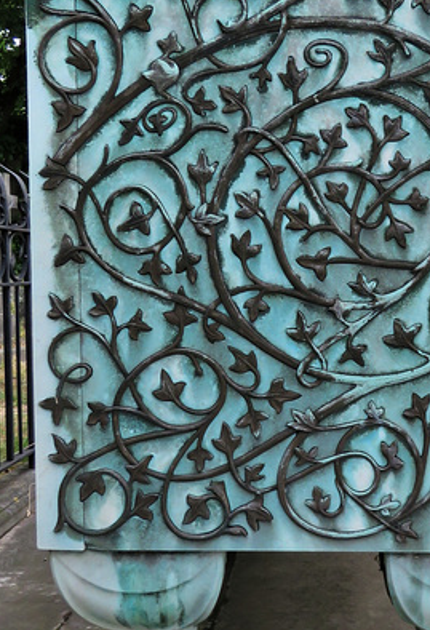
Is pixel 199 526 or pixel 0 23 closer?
pixel 199 526

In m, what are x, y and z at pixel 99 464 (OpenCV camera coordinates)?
(-0.27, 0.35, 1.91)

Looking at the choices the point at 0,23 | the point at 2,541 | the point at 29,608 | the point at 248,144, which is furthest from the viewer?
the point at 0,23

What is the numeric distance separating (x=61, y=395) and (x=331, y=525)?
2.32 ft

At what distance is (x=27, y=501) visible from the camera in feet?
15.8

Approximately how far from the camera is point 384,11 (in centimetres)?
174

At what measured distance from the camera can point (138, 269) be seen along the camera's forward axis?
1864 millimetres

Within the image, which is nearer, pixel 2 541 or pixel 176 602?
pixel 176 602

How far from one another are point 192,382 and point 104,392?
8.3 inches

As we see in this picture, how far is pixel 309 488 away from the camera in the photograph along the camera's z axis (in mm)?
1851

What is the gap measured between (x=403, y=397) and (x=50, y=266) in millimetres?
879

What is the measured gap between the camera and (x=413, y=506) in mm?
1813

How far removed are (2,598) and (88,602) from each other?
1761 mm

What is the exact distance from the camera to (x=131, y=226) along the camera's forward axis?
184 cm

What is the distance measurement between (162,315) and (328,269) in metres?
0.40

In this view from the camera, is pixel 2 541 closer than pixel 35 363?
No

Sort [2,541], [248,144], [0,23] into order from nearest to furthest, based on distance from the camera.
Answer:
[248,144]
[2,541]
[0,23]

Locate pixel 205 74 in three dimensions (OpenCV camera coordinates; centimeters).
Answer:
(-2, -55, 179)

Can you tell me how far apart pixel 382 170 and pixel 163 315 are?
2.00ft

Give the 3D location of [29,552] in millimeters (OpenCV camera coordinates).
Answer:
(-914, 1183, 4086)

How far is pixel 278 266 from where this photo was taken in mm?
1813

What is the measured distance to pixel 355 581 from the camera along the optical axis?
3447 millimetres

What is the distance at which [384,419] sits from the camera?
181cm
